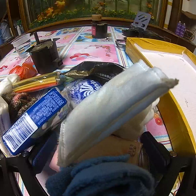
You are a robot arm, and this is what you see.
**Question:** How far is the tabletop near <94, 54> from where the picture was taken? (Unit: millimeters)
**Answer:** 237

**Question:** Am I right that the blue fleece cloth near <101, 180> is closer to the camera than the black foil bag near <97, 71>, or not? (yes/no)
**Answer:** yes

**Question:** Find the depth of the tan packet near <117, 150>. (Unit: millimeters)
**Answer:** 82

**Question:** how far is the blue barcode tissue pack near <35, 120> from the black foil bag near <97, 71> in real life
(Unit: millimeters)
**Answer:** 99

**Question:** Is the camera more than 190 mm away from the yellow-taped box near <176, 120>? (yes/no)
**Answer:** no

